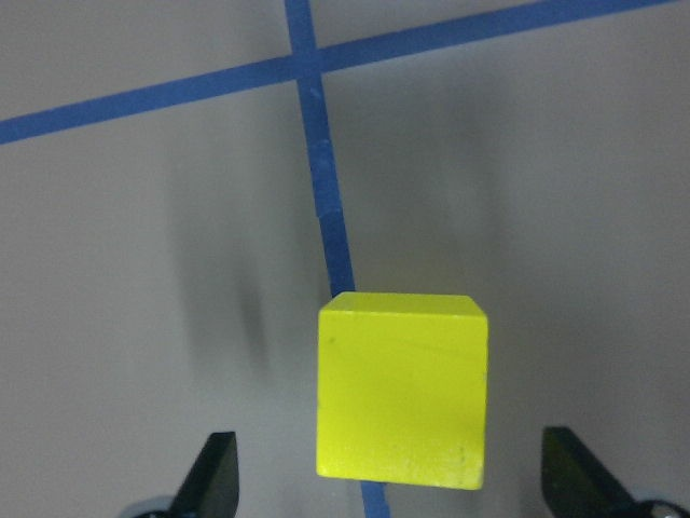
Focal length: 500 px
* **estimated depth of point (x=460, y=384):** 14.2 cm.
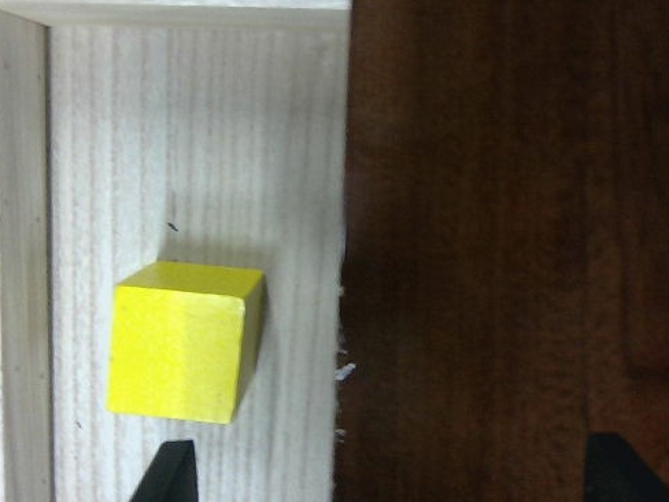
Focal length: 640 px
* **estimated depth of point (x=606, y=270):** 19.9 cm.
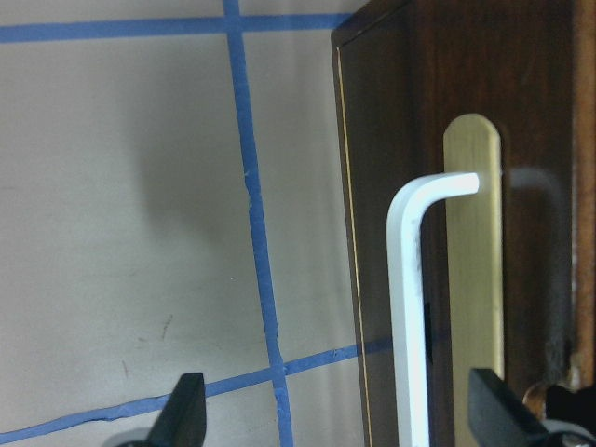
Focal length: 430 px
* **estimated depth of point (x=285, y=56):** 28.5 cm.
